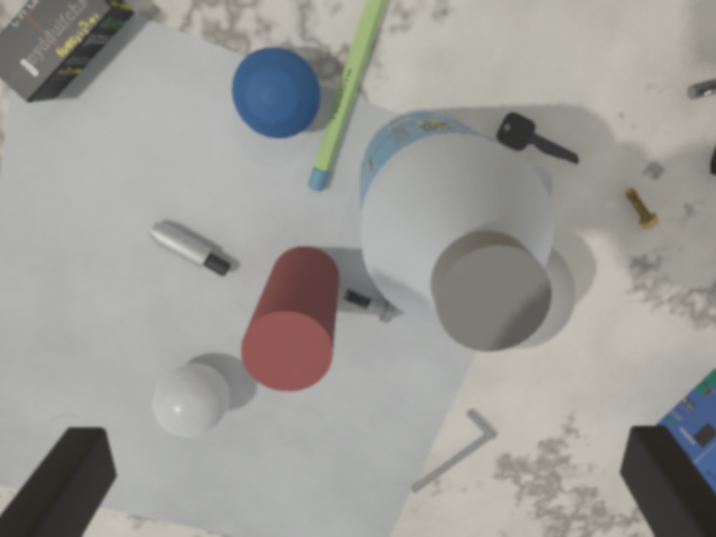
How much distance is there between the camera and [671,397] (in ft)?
1.165

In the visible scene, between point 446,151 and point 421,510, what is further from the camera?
point 421,510

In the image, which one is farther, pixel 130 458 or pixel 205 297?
pixel 130 458

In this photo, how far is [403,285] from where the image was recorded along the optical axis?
0.567 ft

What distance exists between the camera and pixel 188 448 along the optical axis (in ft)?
1.206

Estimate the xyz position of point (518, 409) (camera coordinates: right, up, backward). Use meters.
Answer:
(0.109, -0.096, -0.358)

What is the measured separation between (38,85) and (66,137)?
0.038m

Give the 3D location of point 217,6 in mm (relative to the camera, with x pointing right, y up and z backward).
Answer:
(-70, 130, -273)

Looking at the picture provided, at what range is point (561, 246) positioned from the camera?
31.7 centimetres

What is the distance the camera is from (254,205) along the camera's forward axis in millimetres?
308

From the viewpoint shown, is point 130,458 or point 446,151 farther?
point 130,458

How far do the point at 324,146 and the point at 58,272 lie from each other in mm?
172

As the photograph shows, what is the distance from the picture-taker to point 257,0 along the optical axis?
271mm

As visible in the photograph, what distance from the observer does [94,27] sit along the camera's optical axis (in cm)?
25.3

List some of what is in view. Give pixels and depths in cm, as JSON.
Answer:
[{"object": "cylinder", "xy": [294, 322], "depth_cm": 23.5}, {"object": "pencil", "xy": [346, 93], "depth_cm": 27.8}, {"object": "bottle", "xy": [448, 206], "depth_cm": 15.7}, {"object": "ball", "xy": [276, 93], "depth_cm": 24.6}, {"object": "key", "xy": [528, 136], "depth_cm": 29.0}, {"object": "bolt", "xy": [372, 306], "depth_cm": 31.9}]

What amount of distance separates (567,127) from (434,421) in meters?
0.205

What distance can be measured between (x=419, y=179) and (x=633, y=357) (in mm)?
254

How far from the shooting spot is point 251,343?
9.40 inches
